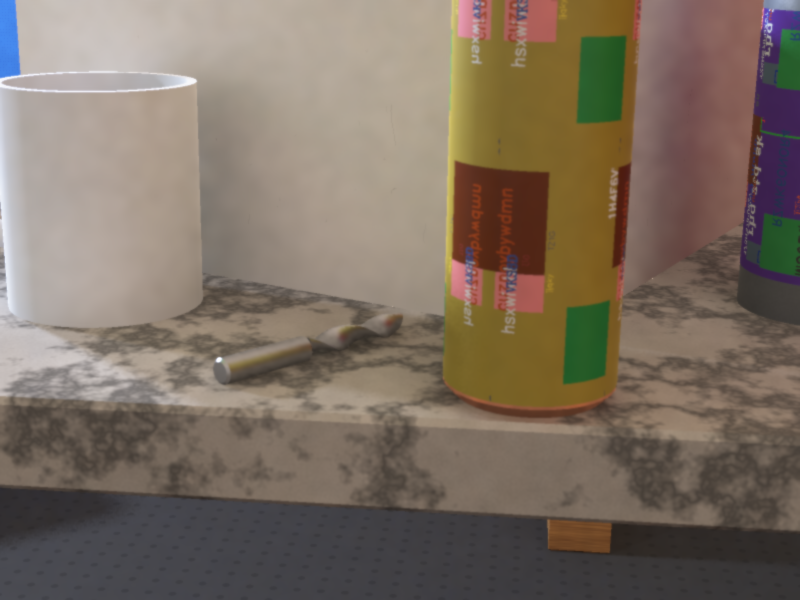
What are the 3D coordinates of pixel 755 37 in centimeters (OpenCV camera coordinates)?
(17.1, -12.6, 59.9)

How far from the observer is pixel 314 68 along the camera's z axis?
0.47 metres

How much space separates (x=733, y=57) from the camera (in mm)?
572

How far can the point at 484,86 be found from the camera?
0.34m

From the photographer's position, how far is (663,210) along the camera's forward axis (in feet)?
1.70

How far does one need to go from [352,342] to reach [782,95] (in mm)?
177

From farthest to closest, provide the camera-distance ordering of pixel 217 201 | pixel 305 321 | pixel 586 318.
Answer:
pixel 217 201
pixel 305 321
pixel 586 318

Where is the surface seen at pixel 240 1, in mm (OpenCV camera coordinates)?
(-61, -114, 476)

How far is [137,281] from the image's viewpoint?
0.44m

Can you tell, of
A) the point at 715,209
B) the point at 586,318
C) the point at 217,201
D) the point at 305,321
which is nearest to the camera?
the point at 586,318

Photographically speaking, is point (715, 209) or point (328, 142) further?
point (715, 209)

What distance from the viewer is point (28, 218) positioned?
435mm

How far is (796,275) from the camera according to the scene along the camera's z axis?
45.2cm

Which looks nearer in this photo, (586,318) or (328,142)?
(586,318)

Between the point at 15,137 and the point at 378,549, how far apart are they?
1.70 m

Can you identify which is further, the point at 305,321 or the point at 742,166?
the point at 742,166

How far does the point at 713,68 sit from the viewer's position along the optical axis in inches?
21.59

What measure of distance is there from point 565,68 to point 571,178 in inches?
1.17

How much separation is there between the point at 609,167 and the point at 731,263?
8.71 inches

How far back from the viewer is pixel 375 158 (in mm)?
461

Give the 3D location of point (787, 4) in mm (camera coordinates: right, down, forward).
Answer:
(136, -104, 438)

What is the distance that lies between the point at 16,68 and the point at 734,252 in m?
3.36

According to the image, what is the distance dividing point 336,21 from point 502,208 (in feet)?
0.48
